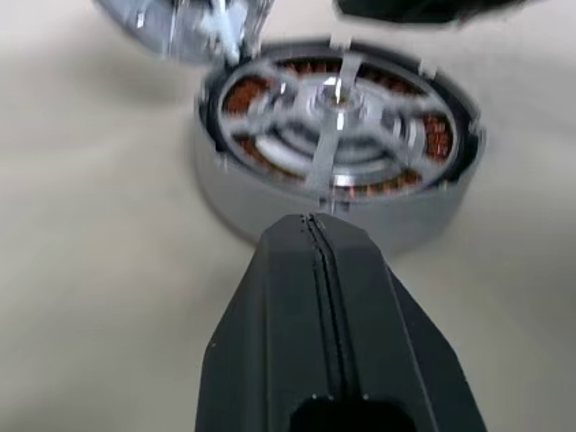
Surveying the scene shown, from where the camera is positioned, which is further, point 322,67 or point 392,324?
point 322,67

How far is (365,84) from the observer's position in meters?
0.19

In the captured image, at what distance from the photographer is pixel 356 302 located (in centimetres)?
6.8

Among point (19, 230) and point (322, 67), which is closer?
point (19, 230)

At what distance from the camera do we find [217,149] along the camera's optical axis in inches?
6.31

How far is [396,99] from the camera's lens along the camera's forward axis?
187 millimetres

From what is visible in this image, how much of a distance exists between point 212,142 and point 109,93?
0.08 metres

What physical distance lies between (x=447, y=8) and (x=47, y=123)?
148 millimetres

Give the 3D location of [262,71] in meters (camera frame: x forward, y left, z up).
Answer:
(0.190, 0.009, 0.052)

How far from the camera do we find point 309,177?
15.6cm

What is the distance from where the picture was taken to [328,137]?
0.17 metres

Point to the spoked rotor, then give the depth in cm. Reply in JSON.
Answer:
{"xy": [332, 123], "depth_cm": 17.4}

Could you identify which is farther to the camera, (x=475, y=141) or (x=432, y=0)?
(x=475, y=141)

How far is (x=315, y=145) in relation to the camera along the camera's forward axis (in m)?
0.17

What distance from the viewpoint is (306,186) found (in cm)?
15.3

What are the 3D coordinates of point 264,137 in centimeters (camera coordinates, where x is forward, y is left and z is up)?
(16.8, 0.8, 2.5)

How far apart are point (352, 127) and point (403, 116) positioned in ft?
0.07
